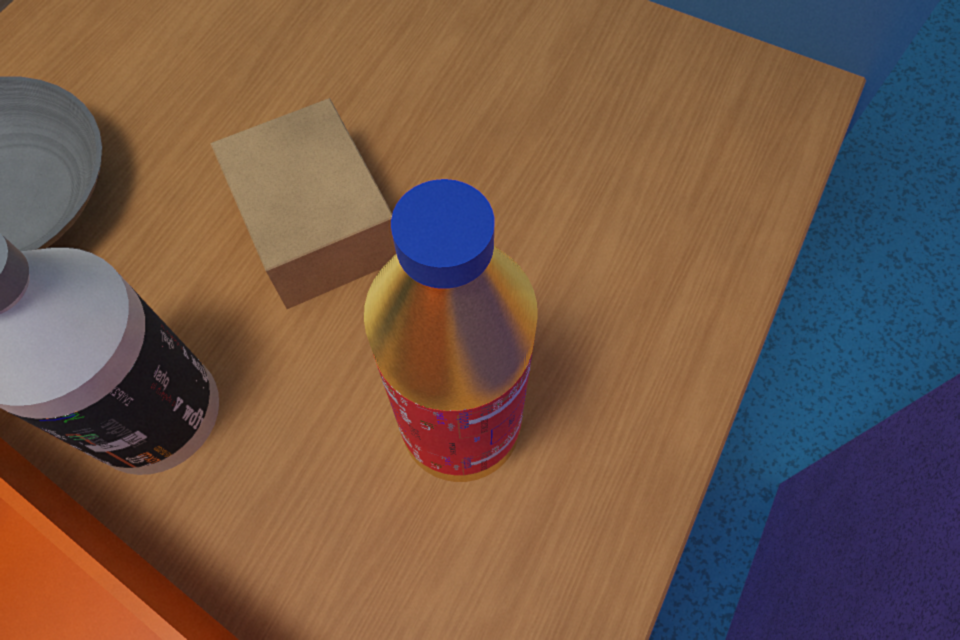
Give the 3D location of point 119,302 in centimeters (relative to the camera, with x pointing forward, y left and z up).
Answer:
(29.4, 14.3, 0.7)

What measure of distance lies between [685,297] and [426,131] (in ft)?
0.631

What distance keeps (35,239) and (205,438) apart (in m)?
0.168

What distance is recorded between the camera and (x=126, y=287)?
302 millimetres

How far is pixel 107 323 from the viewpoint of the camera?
28.7 cm

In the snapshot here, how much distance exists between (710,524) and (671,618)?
155 millimetres

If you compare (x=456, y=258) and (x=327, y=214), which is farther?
(x=327, y=214)

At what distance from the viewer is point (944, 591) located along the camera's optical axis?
58.4 cm

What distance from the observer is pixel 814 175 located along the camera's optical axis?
458 millimetres

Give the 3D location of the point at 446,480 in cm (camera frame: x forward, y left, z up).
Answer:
(37.9, 1.7, -8.2)

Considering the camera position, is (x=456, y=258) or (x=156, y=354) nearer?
(x=456, y=258)

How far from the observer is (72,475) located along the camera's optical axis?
38.1cm

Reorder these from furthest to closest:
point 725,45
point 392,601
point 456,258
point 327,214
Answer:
point 725,45
point 327,214
point 392,601
point 456,258

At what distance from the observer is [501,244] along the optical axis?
0.438 metres

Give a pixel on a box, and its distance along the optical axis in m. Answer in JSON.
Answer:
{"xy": [307, 202], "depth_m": 0.396}

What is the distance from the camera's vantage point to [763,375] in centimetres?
125.6

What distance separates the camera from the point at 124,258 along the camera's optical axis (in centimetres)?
43.5

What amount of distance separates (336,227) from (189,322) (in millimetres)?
105
